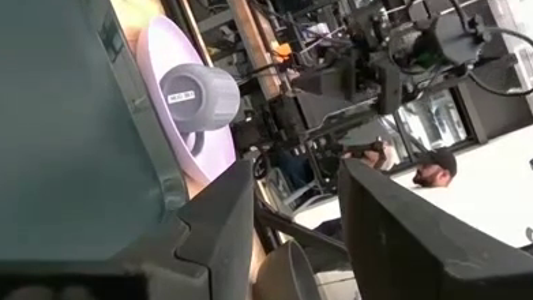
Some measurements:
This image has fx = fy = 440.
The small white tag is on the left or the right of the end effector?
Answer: left
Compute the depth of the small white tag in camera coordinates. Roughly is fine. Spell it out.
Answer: fifty-four centimetres
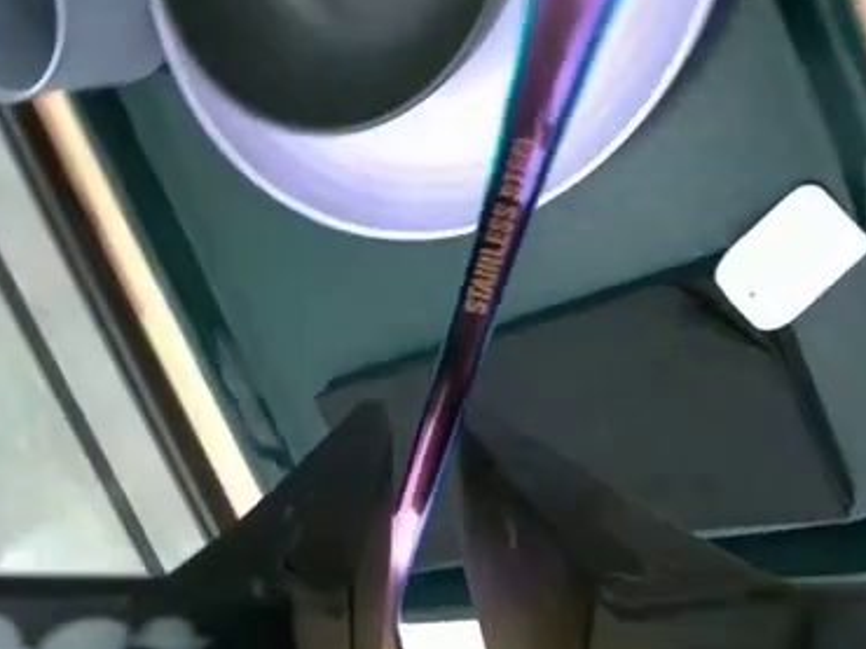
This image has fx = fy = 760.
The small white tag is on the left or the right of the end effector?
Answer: right
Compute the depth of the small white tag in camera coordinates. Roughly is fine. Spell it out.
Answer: twenty-eight centimetres
